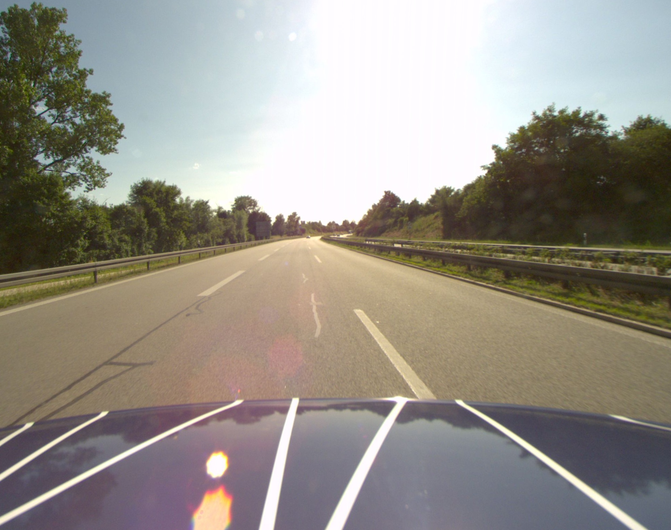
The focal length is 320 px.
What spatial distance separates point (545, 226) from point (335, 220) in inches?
1352

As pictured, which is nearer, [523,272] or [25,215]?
[523,272]

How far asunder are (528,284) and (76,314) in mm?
11129

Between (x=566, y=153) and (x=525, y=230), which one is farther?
(x=525, y=230)

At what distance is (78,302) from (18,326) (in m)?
2.26

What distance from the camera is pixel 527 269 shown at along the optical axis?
27.1 ft

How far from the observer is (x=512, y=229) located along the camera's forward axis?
41195mm

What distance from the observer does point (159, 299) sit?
27.2 feet

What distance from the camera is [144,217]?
4520cm

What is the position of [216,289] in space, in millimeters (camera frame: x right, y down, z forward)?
(-3785, 773, 9694)

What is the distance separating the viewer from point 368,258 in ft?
69.0

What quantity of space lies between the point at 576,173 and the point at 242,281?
1389 inches

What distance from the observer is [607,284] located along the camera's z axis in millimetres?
6352

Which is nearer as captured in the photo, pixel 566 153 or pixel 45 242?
pixel 45 242

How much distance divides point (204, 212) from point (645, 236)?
74095 mm

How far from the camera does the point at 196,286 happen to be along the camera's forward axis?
10214 mm

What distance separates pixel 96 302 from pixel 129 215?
1605 inches

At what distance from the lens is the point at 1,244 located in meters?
24.5

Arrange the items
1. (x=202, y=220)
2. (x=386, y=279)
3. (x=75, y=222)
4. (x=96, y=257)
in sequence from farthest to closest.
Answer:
(x=202, y=220)
(x=96, y=257)
(x=75, y=222)
(x=386, y=279)

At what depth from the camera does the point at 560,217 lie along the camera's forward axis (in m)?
35.3

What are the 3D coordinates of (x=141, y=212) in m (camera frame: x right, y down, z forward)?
(-28.02, -7.44, 42.12)

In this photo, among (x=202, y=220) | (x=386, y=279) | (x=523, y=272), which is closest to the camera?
(x=523, y=272)

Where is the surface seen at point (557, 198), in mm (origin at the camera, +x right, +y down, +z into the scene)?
(22810, -7126, 36155)
